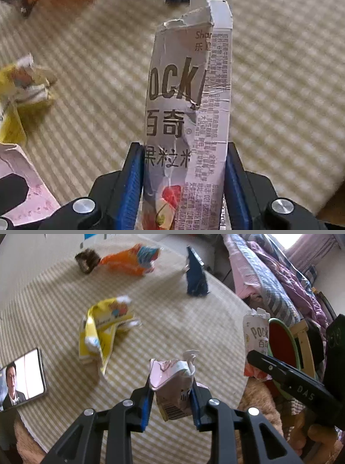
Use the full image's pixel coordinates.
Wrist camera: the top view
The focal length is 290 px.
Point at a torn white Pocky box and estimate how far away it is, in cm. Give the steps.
Pixel: (190, 122)
Endpoints: (145, 120), (229, 124)
Apparent size = sqrt((229 - 145)^2 + (124 - 120)^2) = 84 px
Physical size: about 3.2 cm
Distance from the camera = focal length * physical size / apparent size = 290 * 3.2 / 84 = 11.0 cm
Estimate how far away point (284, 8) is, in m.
0.224
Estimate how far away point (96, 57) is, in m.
0.271
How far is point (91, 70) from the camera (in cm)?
26.5
